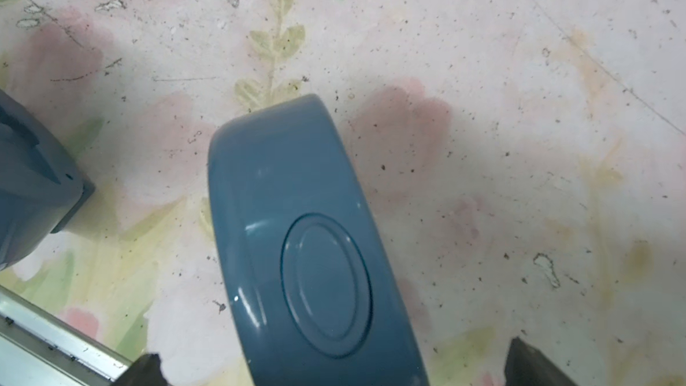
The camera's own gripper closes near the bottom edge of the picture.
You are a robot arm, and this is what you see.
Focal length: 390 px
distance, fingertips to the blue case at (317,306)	0.02 m
